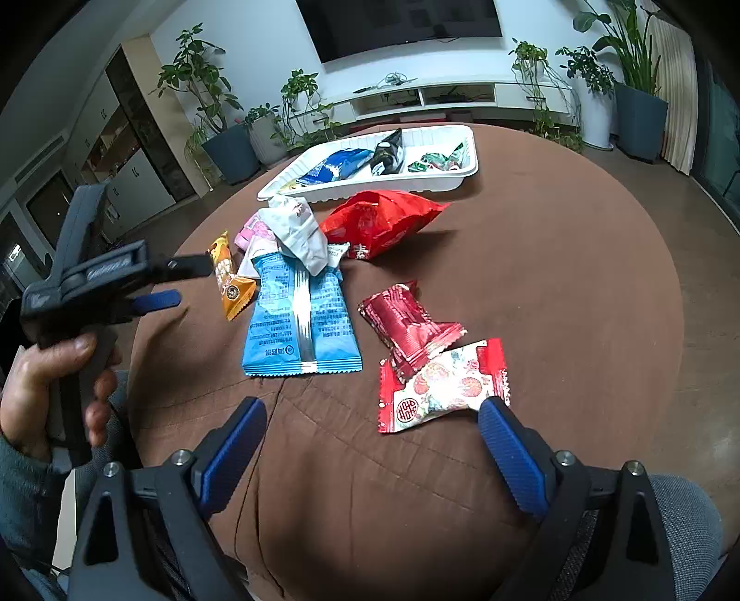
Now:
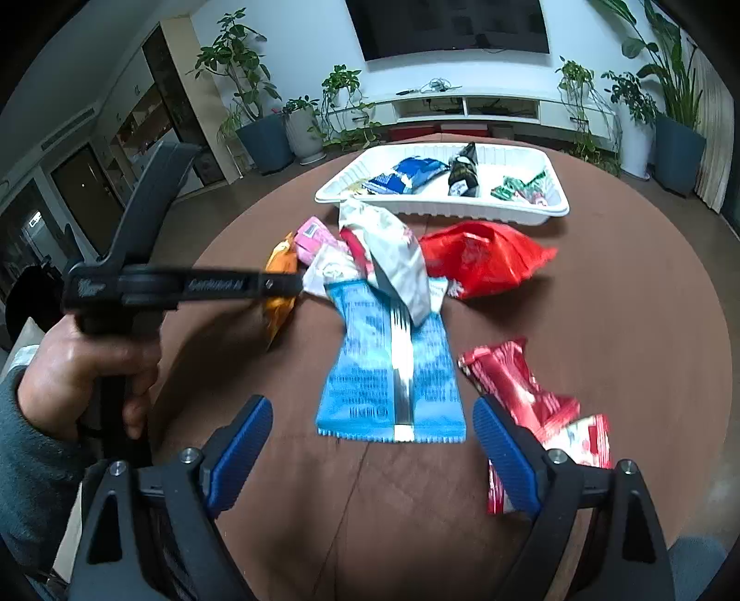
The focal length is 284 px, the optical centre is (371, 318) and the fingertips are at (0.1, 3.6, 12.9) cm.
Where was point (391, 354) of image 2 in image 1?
[292, 301]
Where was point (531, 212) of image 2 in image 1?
[440, 178]
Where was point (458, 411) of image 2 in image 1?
[352, 344]
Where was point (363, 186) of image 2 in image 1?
[297, 181]
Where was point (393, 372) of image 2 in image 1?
[296, 316]
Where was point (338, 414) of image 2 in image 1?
[257, 355]
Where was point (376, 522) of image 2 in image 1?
[286, 446]
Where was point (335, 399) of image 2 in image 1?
[254, 343]
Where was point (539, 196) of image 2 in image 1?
[453, 164]
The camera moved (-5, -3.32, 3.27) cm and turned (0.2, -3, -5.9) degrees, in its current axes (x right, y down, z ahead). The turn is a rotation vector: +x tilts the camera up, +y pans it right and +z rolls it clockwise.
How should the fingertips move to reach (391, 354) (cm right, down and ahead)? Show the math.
In image 1: (292, 301)
Lens distortion: small
Corrected for the turn = (292, 301) rotated by (-0.2, 3, 5.9) degrees = (310, 295)
Parallax in x = 310 - 391 = -81 px
Pixels from centre = 310 - 371 = -61 px
Depth = (focal length · move right - pixels from centre · move ahead) / parallax = (284 · (-5) - (-61) · 3.27) / (-81) = (-1420 - (-199.47)) / (-81) = -1220.53 / (-81) = 15.1 cm
Right of the camera = (x - centre x) · depth / focal length = (391 - 371) · 15.1 / 284 = 1.1 cm
Down from the camera = (y - centre y) · depth / focal length = (354 - 318) · 15.1 / 284 = 1.9 cm
From the fingertips = (right, down, depth) - fingertips = (1.1, 1.9, 15.1) - (0.1, 3.6, 12.9) = (1.0, -1.7, 2.2) cm
Between the fingers? no
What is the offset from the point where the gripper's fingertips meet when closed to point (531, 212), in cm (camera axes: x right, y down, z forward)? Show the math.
In image 1: (440, 178)
Lens distortion: too large to triangulate
Estimated depth ≈ 21.2 cm
Right of the camera ≈ 14.3 cm
Down from the camera ≈ -9.5 cm
From the fingertips = (right, down, depth) - fingertips = (14.3, -9.5, 21.2) - (0.1, 3.6, 12.9) = (14.2, -13.1, 8.3) cm
Between the fingers? no
